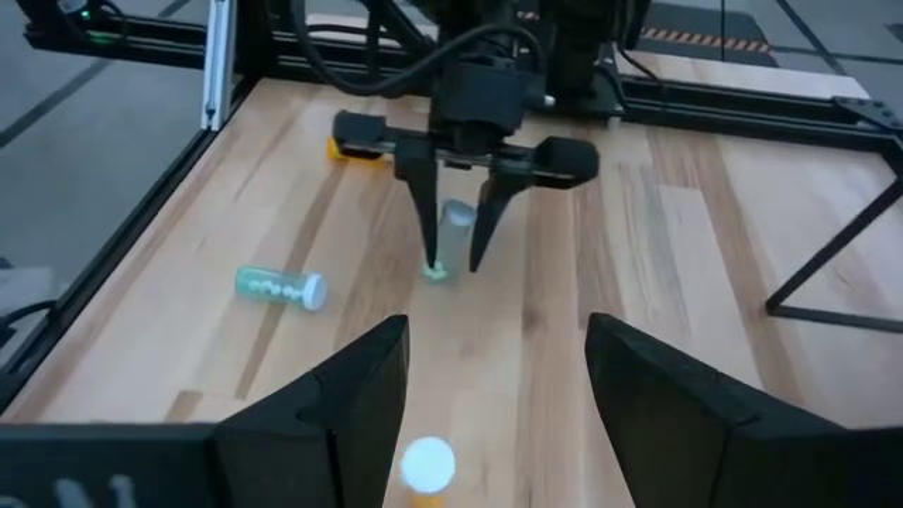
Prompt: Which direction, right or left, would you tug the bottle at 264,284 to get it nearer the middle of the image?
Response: right

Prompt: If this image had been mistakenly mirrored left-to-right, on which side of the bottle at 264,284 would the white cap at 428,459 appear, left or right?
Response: left

